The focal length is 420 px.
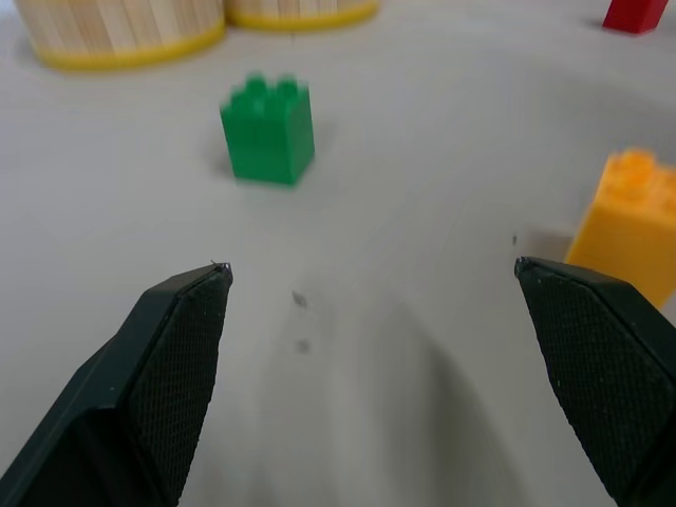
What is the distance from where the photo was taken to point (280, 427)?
0.361 ft

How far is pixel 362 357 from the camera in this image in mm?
125

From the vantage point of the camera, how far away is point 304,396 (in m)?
0.117

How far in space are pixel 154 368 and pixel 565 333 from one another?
74 mm

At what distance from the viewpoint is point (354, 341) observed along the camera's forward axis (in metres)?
0.129

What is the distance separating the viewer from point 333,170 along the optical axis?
202 millimetres

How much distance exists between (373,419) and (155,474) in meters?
0.063

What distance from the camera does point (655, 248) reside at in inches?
4.51

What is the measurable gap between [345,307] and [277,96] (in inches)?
3.74

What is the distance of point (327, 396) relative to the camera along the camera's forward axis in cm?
11.7

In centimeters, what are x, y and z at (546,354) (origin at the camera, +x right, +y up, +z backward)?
(4.4, -2.1, -8.8)

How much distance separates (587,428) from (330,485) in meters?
0.059

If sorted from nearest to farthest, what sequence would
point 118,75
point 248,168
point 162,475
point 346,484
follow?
point 162,475 < point 346,484 < point 248,168 < point 118,75

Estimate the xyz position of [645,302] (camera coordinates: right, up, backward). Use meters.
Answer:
(0.052, -0.008, -0.069)

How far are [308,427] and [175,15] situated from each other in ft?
1.029

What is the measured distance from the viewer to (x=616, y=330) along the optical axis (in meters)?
0.066

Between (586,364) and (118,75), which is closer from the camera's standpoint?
(586,364)

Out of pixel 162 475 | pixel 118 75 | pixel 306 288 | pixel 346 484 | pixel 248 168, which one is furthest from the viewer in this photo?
pixel 118 75

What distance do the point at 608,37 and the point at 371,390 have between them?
36.9 centimetres

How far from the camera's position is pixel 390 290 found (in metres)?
0.144

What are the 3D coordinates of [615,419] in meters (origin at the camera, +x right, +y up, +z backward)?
(0.045, -0.027, -0.066)

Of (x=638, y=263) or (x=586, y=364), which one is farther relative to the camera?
(x=638, y=263)

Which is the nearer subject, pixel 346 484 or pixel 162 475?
pixel 162 475
